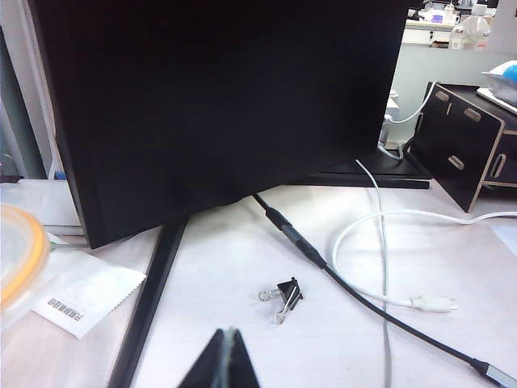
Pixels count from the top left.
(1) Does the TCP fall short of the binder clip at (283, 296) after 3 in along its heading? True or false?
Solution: true
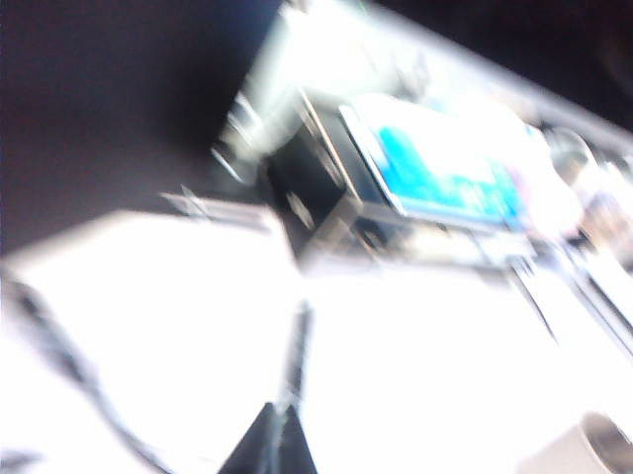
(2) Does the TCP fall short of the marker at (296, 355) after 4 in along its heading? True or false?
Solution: true
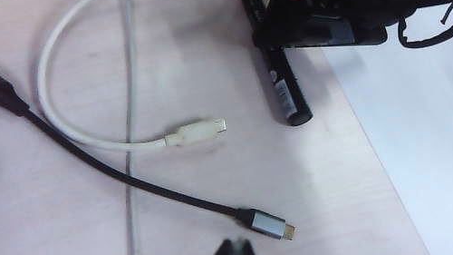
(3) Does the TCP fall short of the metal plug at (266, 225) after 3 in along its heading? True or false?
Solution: true
